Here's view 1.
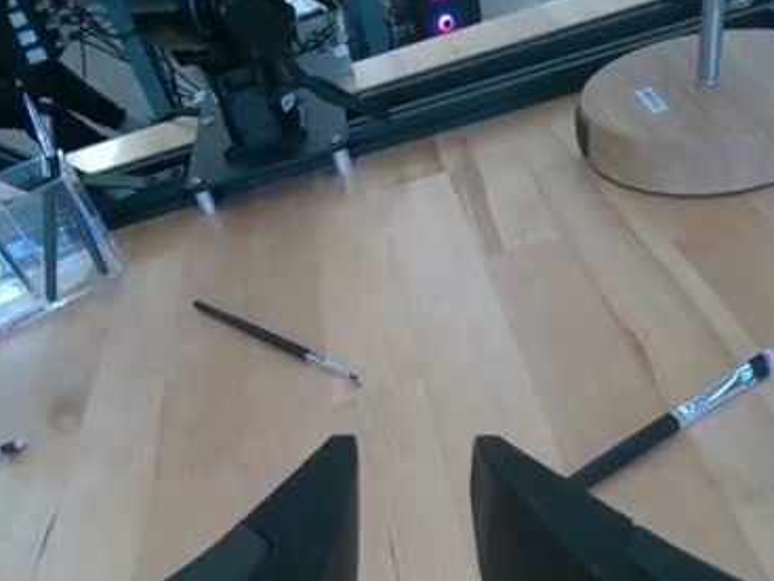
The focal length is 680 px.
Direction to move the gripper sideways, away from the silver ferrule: left.
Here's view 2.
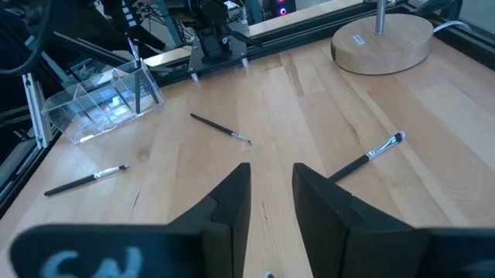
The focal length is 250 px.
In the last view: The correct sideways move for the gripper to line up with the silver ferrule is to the right.
